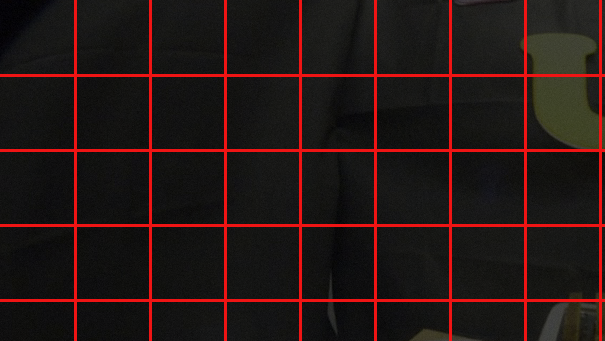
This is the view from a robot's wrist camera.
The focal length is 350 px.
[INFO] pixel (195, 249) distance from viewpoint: 743mm
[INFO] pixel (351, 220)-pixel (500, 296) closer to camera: pixel (500, 296)
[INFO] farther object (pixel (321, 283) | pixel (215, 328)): pixel (321, 283)
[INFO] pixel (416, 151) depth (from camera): 797mm
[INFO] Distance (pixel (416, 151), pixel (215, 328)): 683mm
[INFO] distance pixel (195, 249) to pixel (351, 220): 428mm
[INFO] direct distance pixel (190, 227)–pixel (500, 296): 718mm
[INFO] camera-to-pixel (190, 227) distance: 741mm
